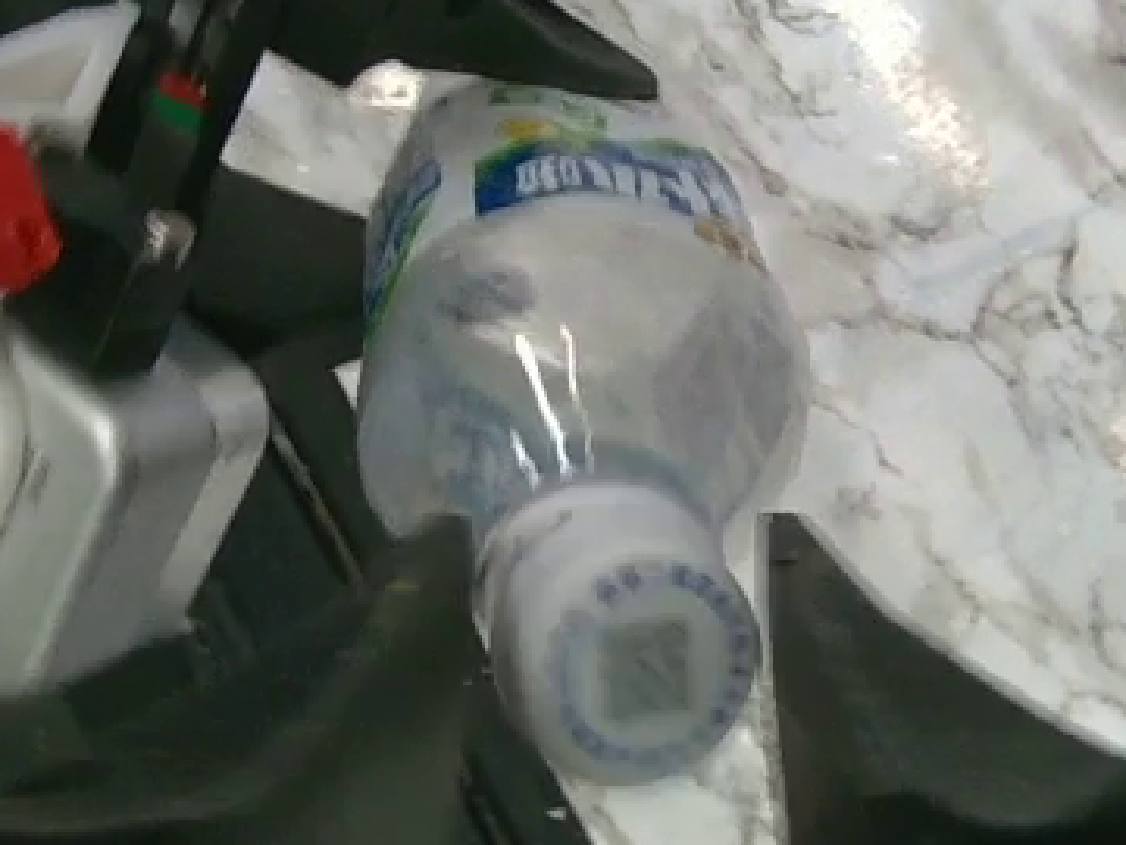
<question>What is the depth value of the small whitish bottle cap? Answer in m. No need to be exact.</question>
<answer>around 0.13 m</answer>
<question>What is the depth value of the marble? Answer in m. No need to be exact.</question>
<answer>around 0.39 m</answer>
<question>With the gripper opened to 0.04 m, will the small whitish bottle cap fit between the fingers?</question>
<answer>yes</answer>
